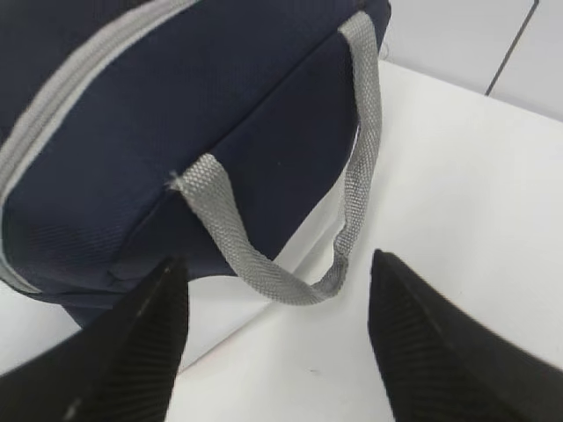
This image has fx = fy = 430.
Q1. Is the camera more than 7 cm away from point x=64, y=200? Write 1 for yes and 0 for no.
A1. 1

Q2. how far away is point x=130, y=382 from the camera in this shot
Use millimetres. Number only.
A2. 77

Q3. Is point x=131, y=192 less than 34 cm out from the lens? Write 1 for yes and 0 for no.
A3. 1

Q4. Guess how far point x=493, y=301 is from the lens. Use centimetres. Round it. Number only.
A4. 33

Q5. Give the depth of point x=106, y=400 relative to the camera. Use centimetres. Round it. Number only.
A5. 7

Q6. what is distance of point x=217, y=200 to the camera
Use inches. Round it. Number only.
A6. 6

